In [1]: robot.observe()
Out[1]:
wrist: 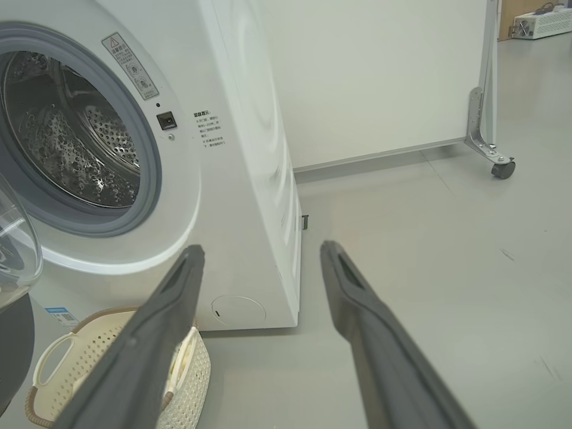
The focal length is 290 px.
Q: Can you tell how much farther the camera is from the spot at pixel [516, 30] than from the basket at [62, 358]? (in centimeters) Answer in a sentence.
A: I'd say 176.0 centimetres.
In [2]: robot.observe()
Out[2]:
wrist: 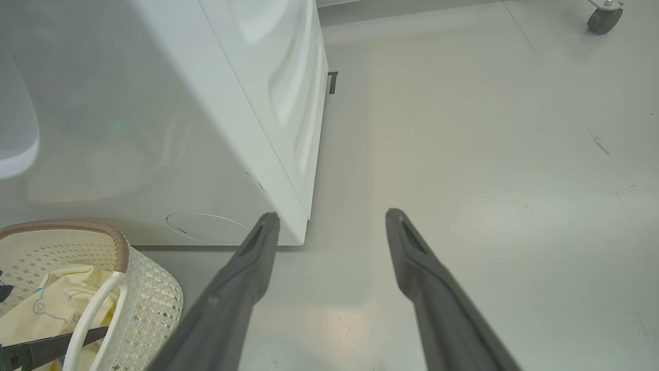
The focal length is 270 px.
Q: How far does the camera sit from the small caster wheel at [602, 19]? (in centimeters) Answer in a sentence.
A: Its depth is about 53.0 centimetres.
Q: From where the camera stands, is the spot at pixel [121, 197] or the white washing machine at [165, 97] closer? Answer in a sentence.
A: The white washing machine at [165, 97] is in front.
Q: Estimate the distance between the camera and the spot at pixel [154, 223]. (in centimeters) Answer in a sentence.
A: I'd estimate 34.8 centimetres.
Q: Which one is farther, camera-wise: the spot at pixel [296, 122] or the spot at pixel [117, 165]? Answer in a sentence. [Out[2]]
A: I think the spot at pixel [296, 122].
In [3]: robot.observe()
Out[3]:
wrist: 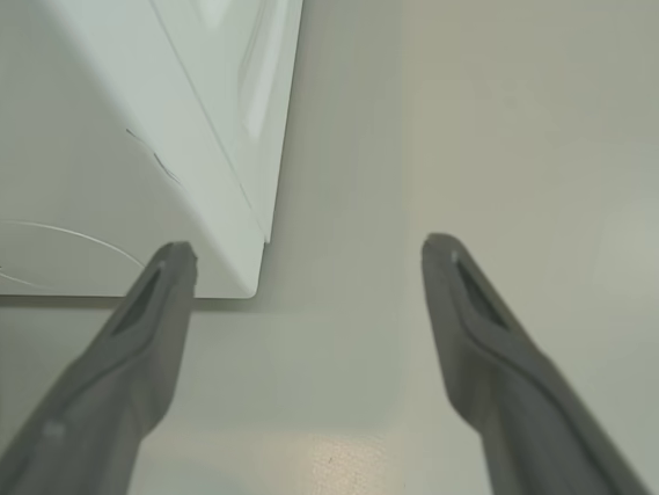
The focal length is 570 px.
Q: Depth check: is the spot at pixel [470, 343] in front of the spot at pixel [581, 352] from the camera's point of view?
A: Yes.
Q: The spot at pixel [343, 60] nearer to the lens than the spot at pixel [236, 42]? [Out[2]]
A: No.
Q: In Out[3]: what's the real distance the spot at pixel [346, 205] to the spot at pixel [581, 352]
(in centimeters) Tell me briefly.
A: Close to 18.2 centimetres.
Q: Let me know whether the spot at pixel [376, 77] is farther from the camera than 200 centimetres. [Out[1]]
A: No.
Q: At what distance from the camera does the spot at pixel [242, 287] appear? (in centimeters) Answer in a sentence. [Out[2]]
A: It's roughly 7.5 centimetres from the lens.
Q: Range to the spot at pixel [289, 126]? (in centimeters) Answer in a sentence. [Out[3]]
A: I'd say 47.1 centimetres.
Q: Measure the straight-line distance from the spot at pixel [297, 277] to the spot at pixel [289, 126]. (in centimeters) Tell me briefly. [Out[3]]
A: approx 13.7 centimetres
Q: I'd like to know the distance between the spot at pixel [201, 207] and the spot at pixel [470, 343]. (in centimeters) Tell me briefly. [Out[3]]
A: 20.7 centimetres
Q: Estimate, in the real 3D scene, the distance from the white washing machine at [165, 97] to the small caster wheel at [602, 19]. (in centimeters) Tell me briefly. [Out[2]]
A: Looks like 83.1 centimetres.
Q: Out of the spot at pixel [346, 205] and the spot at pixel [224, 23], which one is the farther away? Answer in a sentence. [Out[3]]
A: I'd go with the spot at pixel [346, 205].
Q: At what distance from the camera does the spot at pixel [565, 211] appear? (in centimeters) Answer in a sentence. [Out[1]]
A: The spot at pixel [565, 211] sits about 75.7 centimetres away.
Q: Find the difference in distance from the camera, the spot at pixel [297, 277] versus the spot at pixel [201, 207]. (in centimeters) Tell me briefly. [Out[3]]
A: 13.4 centimetres more distance.
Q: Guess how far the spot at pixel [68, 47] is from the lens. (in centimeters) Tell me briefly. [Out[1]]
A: Depth: 33.8 centimetres.
